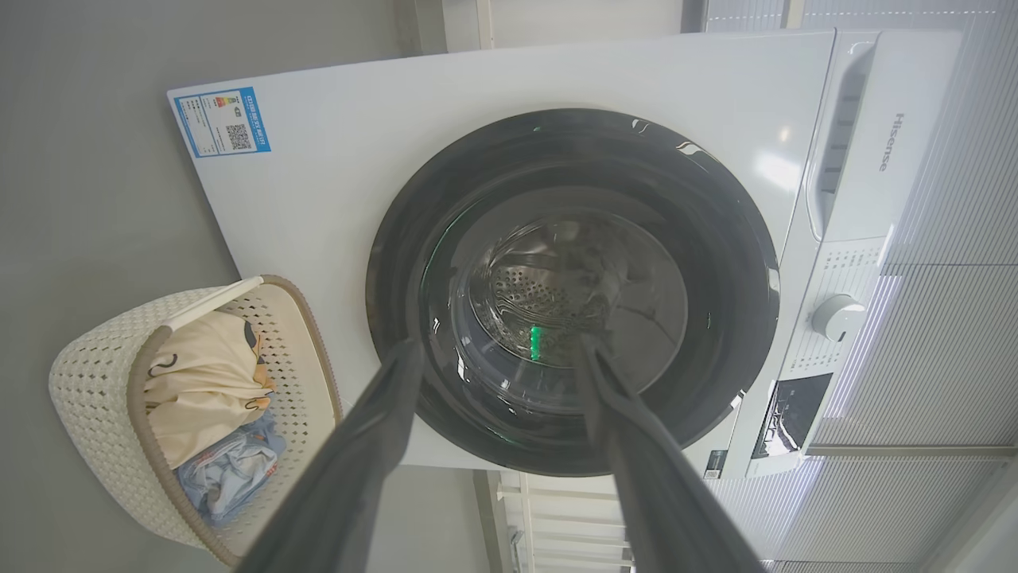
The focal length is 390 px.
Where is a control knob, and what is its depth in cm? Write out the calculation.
Pixel: (834, 315)
Endpoints: (826, 336), (852, 297)
Size in the image = sqrt((852 - 826)**2 + (336 - 297)**2) = 47 px
Actual size ~ 5.3 cm
Depth = focal length * actual size / size in the image = 390 * 5.3 / 47 = 44.0 cm
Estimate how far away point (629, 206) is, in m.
0.42
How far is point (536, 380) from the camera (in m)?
0.59
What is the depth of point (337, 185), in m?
0.45
